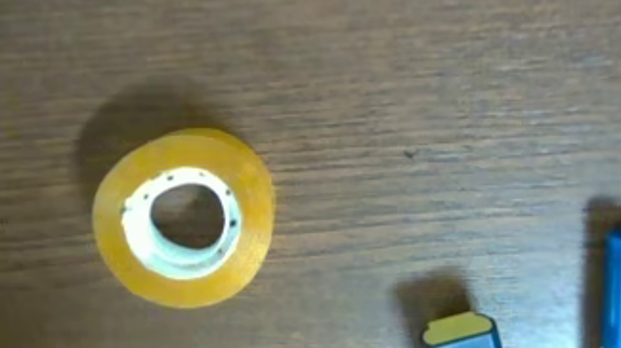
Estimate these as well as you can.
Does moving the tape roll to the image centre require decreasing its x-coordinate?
No
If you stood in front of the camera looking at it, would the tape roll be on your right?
Yes
